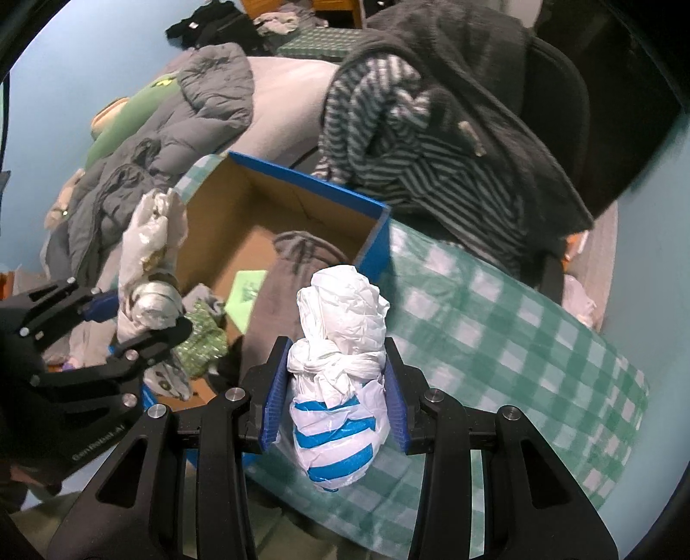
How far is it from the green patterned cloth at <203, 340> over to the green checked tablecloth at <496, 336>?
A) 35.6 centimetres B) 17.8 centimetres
A
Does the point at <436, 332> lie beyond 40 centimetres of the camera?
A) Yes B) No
B
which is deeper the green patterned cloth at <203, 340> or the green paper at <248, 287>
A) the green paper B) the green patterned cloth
A
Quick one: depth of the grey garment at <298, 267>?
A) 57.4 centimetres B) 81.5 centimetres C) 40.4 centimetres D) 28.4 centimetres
D
